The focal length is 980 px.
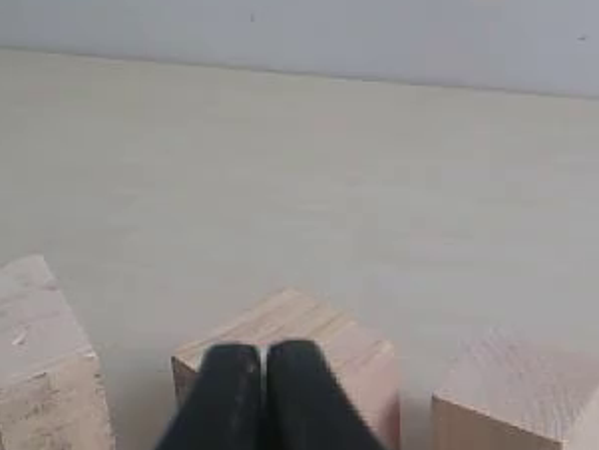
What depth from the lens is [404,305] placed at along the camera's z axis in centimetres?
48.8

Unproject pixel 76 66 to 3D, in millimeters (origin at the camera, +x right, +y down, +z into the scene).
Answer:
(-182, -129, 786)

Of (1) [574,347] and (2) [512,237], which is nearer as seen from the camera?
(1) [574,347]

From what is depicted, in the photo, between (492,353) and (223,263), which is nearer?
(492,353)

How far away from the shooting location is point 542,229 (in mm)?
541

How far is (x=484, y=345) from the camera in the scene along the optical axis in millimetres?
378

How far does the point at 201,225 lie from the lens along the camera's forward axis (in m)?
0.562

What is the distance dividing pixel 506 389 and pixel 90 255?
26.8 cm

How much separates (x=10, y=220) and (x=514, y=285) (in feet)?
0.960

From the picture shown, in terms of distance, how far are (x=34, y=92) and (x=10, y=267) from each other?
38.0 centimetres

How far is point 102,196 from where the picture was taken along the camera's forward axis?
0.598 m

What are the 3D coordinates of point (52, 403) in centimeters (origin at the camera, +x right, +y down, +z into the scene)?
(-8.5, 6.1, 34.0)

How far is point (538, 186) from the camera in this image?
1.908 feet

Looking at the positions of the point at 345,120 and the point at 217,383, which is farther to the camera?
the point at 345,120

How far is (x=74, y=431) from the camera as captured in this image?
0.349m

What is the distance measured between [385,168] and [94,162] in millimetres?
190

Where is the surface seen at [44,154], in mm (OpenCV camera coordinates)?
(-172, -47, 653)

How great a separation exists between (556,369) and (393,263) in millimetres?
164

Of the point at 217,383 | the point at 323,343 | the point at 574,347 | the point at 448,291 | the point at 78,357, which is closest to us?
the point at 217,383

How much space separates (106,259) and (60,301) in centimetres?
16.9

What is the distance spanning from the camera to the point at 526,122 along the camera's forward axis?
25.74 inches

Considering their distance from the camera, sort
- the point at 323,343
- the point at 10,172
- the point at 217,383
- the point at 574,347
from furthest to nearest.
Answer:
the point at 10,172, the point at 574,347, the point at 323,343, the point at 217,383

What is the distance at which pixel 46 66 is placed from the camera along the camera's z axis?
0.790 metres
